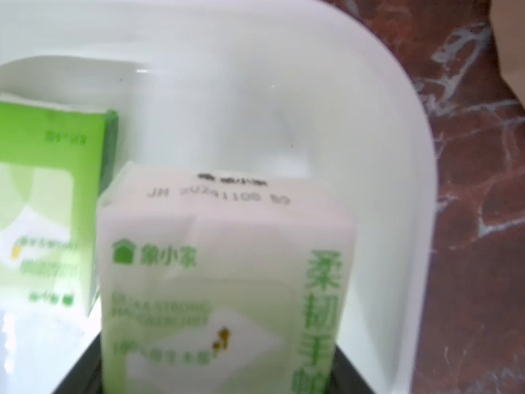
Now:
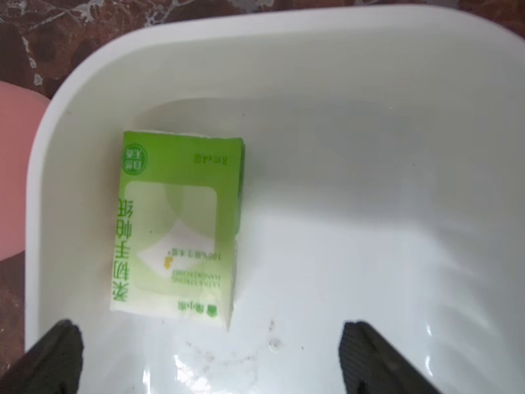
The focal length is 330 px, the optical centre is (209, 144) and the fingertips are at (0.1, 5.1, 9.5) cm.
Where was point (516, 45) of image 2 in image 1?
[373, 48]
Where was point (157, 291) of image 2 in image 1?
[3, 282]
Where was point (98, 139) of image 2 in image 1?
out of view
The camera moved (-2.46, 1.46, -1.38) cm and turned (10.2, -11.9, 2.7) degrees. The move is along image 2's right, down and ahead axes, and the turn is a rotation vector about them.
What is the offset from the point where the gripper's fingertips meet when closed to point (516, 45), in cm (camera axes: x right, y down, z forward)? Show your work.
In image 1: (373, 48)
Lens distortion: small
With the camera's turn undone = (373, 48) rotated by (-10.2, 11.9, -2.7) degrees = (457, 91)
Parallax in x = 457 - 516 = -59 px
Pixels from centre = 457 - 209 = 248 px
Depth = (focal length · move right - pixels from centre · move ahead) / parallax = (330 · (-2.46) - 248 · (-1.38)) / (-59) = (-811.8 - (-342.24)) / (-59) = -469.56 / (-59) = 8.0 cm
Right of the camera ≈ 7.5 cm
Down from the camera ≈ -2.2 cm
Offset = (right, down, depth) - fingertips = (7.5, -2.2, 8.0) - (0.1, 5.1, 9.5) = (7.4, -7.3, -1.5) cm
Would closing now pinch that exact spot? no
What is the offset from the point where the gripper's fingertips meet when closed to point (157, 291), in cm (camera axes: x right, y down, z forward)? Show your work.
In image 1: (3, 282)
Lens distortion: small
With the camera's turn undone = (3, 282) rotated by (-10.2, 11.9, -2.7) degrees = (82, 347)
Parallax in x = 82 - 157 = -75 px
Pixels from centre = 82 - 209 = -127 px
Depth = (focal length · move right - pixels from centre · move ahead) / parallax = (330 · (-2.46) - (-127) · (-1.38)) / (-75) = (-811.8 - 175.26) / (-75) = -987.06 / (-75) = 13.2 cm
Right of the camera ≈ -2.1 cm
Down from the camera ≈ 5.5 cm
Offset = (right, down, depth) - fingertips = (-2.1, 5.5, 13.2) - (0.1, 5.1, 9.5) = (-2.2, 0.4, 3.7) cm
Would closing now pinch that exact spot? no
